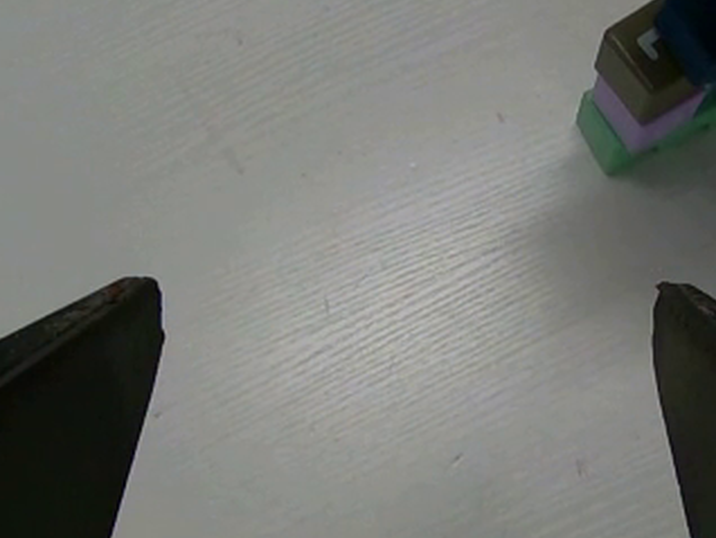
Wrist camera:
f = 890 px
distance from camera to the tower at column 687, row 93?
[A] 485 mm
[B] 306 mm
B
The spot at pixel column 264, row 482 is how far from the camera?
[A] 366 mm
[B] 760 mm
A
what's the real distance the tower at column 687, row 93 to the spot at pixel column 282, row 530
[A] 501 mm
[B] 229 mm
B
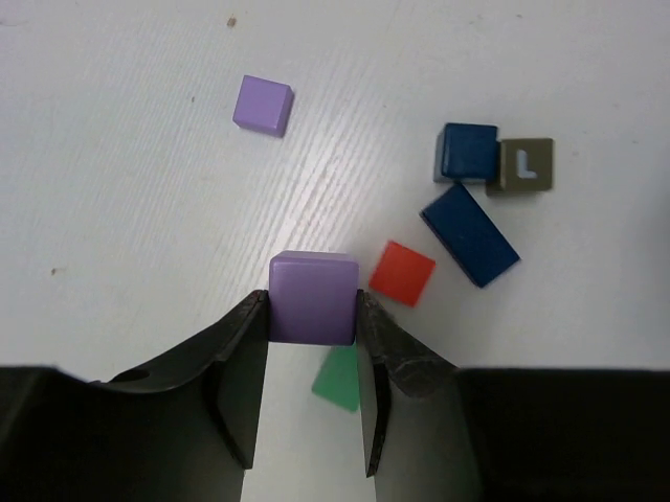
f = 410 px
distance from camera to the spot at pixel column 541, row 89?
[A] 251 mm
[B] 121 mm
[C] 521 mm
A
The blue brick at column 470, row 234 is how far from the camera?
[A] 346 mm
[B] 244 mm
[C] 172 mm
B
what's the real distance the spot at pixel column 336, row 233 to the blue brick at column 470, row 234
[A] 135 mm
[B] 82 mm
B
